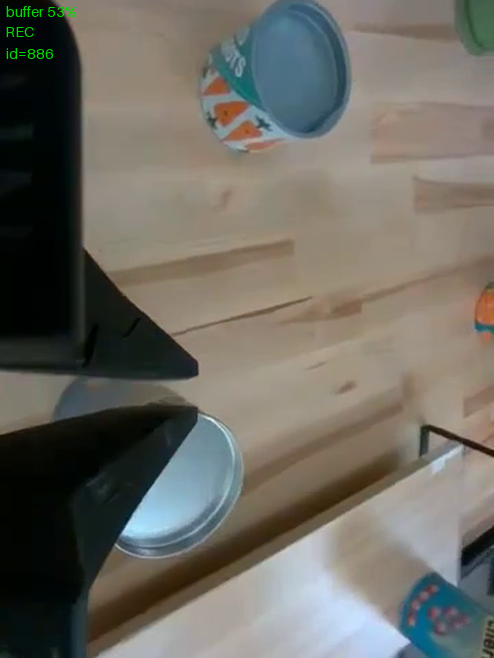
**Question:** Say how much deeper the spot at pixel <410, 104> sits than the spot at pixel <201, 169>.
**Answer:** The spot at pixel <410, 104> sits 9cm further back.

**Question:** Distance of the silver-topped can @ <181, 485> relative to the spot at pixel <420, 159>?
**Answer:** ~33cm

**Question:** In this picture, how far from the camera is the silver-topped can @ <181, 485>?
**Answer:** Depth: 18cm.

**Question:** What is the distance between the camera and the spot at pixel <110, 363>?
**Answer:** Estimated at 7cm.

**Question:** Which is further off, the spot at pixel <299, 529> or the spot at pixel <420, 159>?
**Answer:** The spot at pixel <420, 159>, it's more distant.

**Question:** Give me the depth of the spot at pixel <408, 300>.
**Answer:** The spot at pixel <408, 300> sits about 39cm away.

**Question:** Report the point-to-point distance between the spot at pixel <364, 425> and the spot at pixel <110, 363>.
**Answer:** Somewhere around 35cm.

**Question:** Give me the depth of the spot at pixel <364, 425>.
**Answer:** Somewhere near 39cm.

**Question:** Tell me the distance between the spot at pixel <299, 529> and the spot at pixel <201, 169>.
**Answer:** It comes to 25cm.

